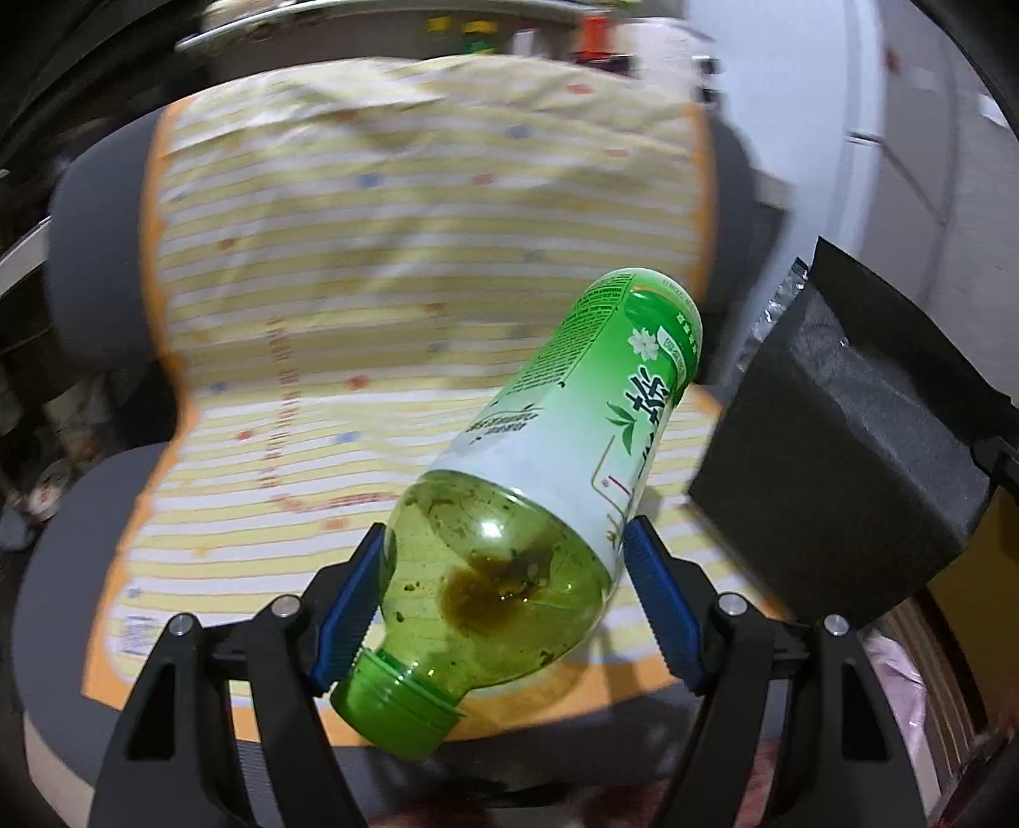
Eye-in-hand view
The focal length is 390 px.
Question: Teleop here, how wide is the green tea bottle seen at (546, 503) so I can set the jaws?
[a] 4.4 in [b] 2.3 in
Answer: b

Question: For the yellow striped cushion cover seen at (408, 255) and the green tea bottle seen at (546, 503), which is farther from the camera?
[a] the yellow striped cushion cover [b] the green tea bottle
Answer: a

